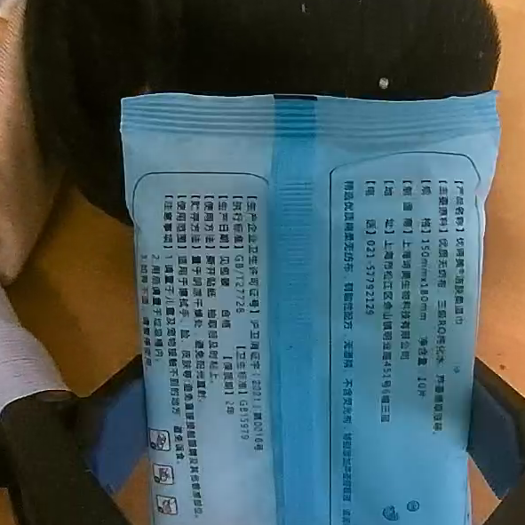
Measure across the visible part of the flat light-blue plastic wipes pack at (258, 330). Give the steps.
Actual size ≈ 6.3 cm
Endpoints: (140, 332), (476, 329)
Apparent size = √((476 - 140)² + (332 - 329)²) = 336 px
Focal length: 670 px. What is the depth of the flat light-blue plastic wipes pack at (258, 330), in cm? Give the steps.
Distance = focal length · actual size / apparent size = 670 · 6.3 / 336 = 12.6 cm
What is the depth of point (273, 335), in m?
0.121
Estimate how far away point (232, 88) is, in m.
0.174
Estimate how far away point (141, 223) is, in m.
0.121
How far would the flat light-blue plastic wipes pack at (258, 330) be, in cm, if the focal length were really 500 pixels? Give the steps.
Distance = focal length · actual size / apparent size = 500 · 6.3 / 336 = 9.4 cm
